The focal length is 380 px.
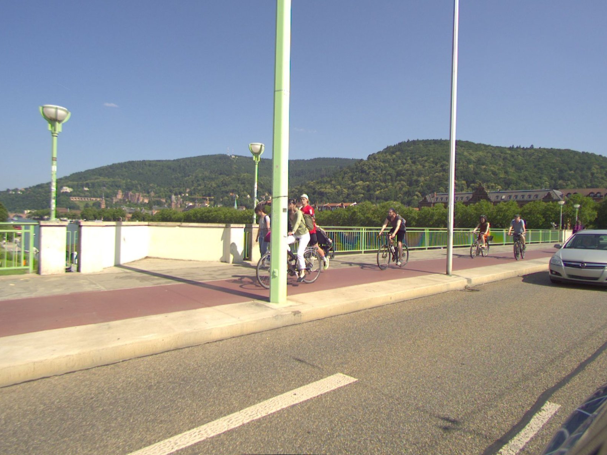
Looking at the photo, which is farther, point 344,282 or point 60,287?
point 344,282

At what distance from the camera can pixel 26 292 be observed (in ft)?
19.4

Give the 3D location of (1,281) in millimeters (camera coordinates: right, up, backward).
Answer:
(-5649, -970, -6777)

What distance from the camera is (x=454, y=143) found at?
10.3 meters

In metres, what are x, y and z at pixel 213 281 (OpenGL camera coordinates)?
(-1.86, -1.07, -7.65)

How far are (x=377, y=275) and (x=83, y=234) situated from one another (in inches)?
271

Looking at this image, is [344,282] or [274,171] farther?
[344,282]

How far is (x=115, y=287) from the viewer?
6667 mm

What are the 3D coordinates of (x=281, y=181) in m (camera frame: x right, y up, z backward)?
(-0.37, 0.74, -6.20)

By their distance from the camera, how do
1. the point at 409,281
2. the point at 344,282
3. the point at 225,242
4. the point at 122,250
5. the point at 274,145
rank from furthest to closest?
1. the point at 225,242
2. the point at 122,250
3. the point at 409,281
4. the point at 344,282
5. the point at 274,145

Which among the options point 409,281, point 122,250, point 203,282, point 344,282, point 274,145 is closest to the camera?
point 274,145

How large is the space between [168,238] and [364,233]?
7682 mm

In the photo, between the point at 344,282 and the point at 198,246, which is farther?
the point at 198,246

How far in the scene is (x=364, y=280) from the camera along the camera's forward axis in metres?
8.67

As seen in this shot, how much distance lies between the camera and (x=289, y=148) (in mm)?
6315

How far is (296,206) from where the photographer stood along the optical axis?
7748 millimetres

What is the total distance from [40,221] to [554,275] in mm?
12891

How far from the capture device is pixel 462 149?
34.7 ft

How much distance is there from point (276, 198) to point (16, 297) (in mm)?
4302

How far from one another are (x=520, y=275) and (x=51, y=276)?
1275cm

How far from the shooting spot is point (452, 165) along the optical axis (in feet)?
33.8

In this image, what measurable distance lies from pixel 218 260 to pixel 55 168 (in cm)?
468

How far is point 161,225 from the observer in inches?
434
